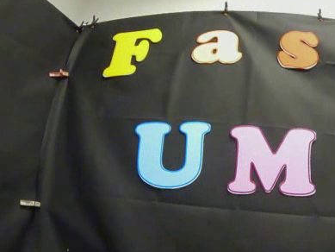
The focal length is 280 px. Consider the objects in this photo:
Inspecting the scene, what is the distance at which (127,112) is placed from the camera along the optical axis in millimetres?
1272

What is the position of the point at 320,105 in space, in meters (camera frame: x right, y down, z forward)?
(0.633, -0.124, 1.075)

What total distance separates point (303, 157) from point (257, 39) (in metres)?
0.744

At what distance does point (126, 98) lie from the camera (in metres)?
1.311

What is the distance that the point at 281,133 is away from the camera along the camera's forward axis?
105.5 cm

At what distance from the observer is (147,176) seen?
3.617 ft

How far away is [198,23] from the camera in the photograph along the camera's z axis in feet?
4.875

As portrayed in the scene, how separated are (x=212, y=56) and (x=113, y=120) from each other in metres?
0.570

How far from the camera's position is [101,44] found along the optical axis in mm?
1544

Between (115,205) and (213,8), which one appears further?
(213,8)

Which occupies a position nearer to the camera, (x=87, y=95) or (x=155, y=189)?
(x=155, y=189)

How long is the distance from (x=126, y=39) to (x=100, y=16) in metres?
0.472

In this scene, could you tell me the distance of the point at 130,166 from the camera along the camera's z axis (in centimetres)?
114.1

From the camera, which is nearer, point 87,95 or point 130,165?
point 130,165

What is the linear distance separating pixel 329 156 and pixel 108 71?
1.134 meters

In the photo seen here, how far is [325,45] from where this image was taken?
4.090 ft

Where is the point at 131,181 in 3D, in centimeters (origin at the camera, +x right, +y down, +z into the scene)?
(-14.9, 24.4, 110.9)

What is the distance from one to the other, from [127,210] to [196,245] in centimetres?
31.3

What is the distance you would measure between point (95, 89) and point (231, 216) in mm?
938

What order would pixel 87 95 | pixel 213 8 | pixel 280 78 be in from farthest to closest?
pixel 213 8 > pixel 87 95 > pixel 280 78

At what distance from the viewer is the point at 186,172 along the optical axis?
107.0 cm

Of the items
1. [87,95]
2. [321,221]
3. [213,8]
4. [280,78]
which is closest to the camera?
[321,221]

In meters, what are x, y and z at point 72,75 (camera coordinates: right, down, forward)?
(-0.529, -0.330, 1.464)
